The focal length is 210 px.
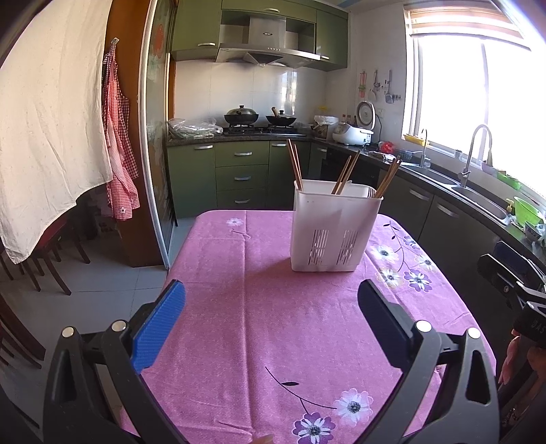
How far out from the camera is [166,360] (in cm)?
20.8

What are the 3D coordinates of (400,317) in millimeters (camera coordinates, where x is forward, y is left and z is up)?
(72, -56, -41)

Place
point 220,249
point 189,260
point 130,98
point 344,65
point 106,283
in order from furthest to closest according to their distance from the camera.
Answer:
1. point 344,65
2. point 106,283
3. point 130,98
4. point 220,249
5. point 189,260

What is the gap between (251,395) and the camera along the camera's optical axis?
0.18m

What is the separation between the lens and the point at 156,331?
2.97 inches

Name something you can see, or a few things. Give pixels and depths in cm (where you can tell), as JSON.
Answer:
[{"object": "pink floral tablecloth", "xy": [259, 307], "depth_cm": 30.6}, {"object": "sink", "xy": [478, 195]}, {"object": "white cloth", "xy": [48, 130]}, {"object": "white slotted utensil holder", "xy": [333, 227], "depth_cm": 32.8}, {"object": "checked apron", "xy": [119, 147], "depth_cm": 83.8}]

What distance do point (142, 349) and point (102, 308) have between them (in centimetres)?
143.7

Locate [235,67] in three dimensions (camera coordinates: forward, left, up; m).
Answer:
(1.721, 0.369, 1.634)

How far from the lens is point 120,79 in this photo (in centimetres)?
71.9

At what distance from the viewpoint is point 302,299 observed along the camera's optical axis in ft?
1.06

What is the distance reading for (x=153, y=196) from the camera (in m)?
1.09

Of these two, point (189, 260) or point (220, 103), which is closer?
point (189, 260)

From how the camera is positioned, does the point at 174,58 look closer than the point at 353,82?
Yes

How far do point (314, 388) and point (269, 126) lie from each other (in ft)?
7.05

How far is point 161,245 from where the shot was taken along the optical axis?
124.6 centimetres

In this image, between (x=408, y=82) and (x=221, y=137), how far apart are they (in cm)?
168.3

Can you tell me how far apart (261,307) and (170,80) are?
217.2 centimetres

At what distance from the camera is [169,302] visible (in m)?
0.09
